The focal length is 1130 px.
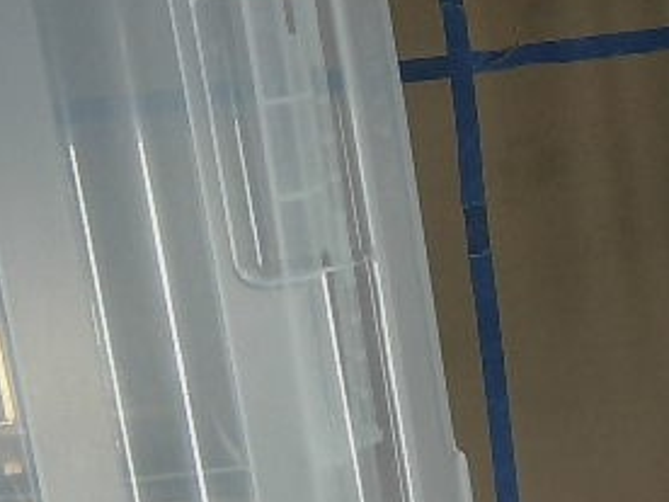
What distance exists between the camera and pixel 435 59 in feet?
1.576

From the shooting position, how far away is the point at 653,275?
492 millimetres

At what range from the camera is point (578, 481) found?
514 millimetres

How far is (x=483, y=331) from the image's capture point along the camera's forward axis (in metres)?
0.503

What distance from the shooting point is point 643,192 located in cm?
48.5

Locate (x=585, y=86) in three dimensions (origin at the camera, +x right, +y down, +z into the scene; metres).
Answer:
(0.108, -0.071, 0.477)

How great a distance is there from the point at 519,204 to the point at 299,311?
0.179m

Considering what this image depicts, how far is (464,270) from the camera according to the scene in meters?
0.498

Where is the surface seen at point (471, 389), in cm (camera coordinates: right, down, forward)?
(6.1, 6.2, 50.8)

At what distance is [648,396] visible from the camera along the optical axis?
50.3 centimetres

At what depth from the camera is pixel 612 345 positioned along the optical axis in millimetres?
500

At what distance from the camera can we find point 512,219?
1.614 feet

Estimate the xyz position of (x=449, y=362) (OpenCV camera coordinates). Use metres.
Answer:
(0.051, 0.050, 0.504)
